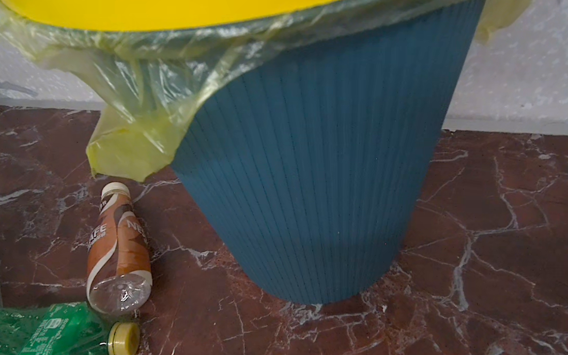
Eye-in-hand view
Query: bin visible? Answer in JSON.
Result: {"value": true}
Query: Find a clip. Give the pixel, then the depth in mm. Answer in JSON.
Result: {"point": null, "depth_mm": null}
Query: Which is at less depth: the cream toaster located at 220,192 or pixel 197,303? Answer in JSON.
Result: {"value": null}
